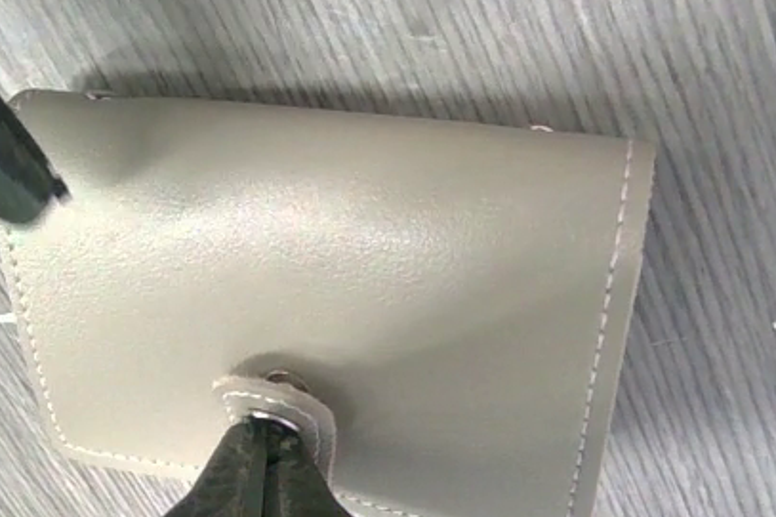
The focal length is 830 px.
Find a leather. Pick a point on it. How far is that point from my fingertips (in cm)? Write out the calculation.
Where the fingertips would meet: pixel (265, 450), depth ≈ 14.9 cm
Leather: pixel (389, 254), depth ≈ 12.3 cm
Ahead = object depth − fingertip depth = 12.3 − 14.9 = -2.6 cm
Right of the fingertips ≈ 1.9 cm
Down from the fingertips ≈ -3.2 cm
Straight-line distance = √(ahead² + right² + down²) = √((-2.6)² + 1.9² + (-3.2)²) = 4.5 cm
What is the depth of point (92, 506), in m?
0.217
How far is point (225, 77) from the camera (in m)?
0.144
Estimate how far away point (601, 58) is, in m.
0.122
